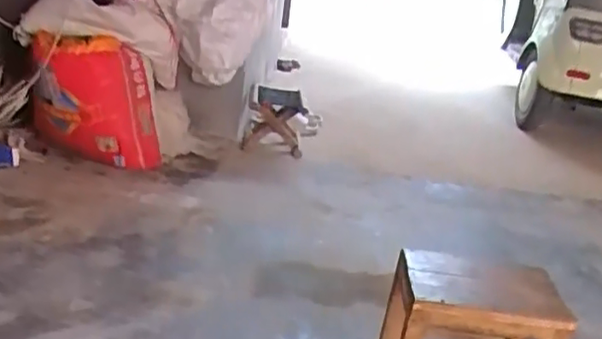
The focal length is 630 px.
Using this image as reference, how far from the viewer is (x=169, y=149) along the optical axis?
242.1 cm

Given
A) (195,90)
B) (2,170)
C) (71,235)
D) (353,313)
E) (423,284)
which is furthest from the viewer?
(195,90)

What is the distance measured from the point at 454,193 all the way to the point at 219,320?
1.015 meters

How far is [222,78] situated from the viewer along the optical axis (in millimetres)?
2379

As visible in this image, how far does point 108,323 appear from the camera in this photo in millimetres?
1252

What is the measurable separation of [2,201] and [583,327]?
154.5 cm

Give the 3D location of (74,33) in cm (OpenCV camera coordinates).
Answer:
(-72.1, -42.8, 207.3)

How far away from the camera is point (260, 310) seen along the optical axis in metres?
1.463

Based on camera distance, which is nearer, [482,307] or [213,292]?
[482,307]

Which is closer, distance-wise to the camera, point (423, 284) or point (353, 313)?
point (423, 284)

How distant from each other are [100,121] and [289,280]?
935 mm

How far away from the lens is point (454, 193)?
6.659 ft

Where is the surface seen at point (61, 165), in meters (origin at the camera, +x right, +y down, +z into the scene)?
(-0.787, -0.010, 2.098)

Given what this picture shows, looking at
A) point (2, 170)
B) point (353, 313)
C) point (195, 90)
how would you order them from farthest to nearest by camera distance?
point (195, 90)
point (2, 170)
point (353, 313)

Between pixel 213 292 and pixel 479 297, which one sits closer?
pixel 479 297

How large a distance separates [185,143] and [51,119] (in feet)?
1.498

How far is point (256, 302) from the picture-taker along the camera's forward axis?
4.853 ft

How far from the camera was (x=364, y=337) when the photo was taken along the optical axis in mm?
1379

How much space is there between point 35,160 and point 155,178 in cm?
38.1

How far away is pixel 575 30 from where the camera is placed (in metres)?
2.453

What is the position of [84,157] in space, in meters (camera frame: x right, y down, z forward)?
(-0.754, -0.037, 2.234)

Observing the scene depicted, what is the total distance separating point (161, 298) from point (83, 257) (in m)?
0.261

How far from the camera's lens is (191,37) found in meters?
2.344
